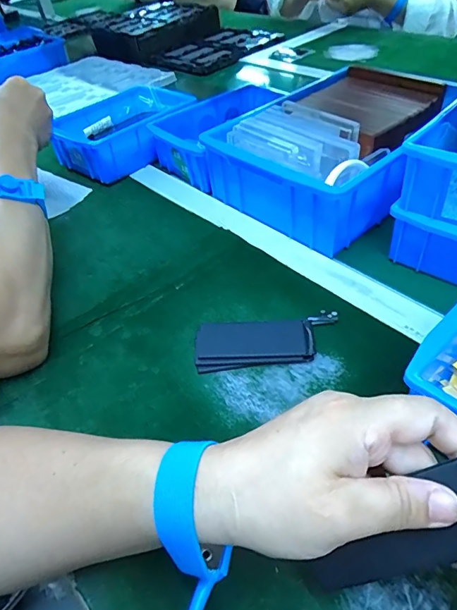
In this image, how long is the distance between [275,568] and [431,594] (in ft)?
0.275

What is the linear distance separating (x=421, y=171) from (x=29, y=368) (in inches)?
14.45

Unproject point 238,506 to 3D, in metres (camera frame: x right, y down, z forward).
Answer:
(0.004, 0.083, 0.173)

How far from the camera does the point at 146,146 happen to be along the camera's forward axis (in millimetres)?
605

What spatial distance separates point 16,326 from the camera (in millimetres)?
325

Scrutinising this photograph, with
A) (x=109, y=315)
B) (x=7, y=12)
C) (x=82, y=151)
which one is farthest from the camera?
(x=7, y=12)

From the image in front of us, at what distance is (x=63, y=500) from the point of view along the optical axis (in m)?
0.204

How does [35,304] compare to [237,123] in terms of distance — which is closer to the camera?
[35,304]

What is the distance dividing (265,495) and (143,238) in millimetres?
370

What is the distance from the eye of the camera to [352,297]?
394 millimetres

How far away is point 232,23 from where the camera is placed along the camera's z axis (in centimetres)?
120.2

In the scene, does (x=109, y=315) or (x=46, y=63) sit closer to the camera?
(x=109, y=315)

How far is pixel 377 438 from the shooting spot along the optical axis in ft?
0.569

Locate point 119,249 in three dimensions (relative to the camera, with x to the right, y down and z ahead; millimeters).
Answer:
(-124, -62, 471)

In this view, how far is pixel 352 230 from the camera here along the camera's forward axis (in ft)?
1.422

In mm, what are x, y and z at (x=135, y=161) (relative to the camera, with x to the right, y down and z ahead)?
(-138, -210, 610)

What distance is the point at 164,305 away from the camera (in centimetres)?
40.5

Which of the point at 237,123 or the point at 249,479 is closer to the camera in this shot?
the point at 249,479

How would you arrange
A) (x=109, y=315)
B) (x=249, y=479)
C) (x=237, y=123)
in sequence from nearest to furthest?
1. (x=249, y=479)
2. (x=109, y=315)
3. (x=237, y=123)

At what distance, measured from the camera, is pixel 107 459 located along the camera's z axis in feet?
0.680

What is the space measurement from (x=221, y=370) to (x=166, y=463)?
0.498 feet

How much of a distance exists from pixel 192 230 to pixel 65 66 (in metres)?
0.826

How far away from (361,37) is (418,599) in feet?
4.233
